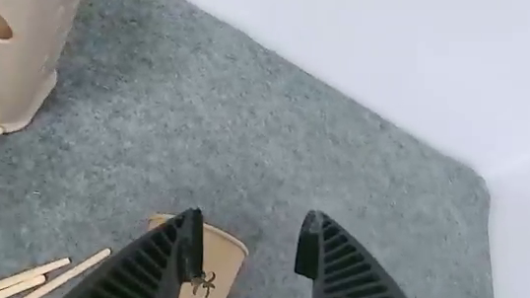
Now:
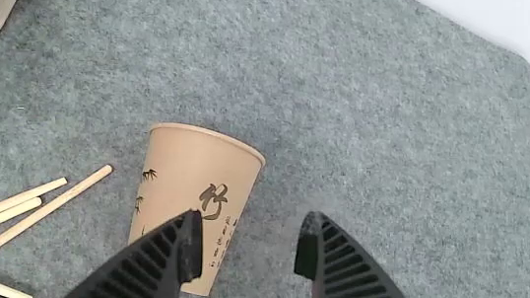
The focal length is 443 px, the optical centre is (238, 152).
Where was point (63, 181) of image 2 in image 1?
[66, 261]
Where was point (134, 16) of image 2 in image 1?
[141, 118]
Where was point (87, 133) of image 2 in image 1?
[91, 219]
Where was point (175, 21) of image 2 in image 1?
[175, 124]
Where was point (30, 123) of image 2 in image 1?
[42, 207]
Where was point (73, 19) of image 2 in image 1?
[89, 118]
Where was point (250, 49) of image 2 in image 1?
[238, 152]
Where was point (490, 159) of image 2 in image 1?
[447, 260]
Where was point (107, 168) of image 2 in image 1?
[106, 251]
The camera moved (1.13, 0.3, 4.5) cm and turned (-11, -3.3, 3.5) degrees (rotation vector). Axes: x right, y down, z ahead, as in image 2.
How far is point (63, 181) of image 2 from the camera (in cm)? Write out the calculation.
Match in image 1: (66, 261)
Lens distortion: small
With the camera's turn undone = (66, 261) rotated by (11, 3.3, -3.5) degrees = (103, 182)
Parallax in x = 103 - 63 = 40 px
Pixels from centre = 103 - 238 = -135 px
Depth = (focal length · move right - pixels from centre · move ahead) / parallax = (443 · 1.13 - (-135) · 4.5) / 40 = (500.59 - (-607.5)) / 40 = 1108.09 / 40 = 27.7 cm
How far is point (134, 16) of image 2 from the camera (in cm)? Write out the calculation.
Match in image 1: (141, 118)
Lens distortion: small
With the camera's turn undone = (141, 118) rotated by (11, 3.3, -3.5) degrees = (160, 36)
Parallax in x = 160 - 134 = 26 px
Pixels from centre = 160 - 238 = -78 px
Depth = (focal length · move right - pixels from centre · move ahead) / parallax = (443 · 1.13 - (-78) · 4.5) / 26 = (500.59 - (-351)) / 26 = 851.59 / 26 = 32.8 cm
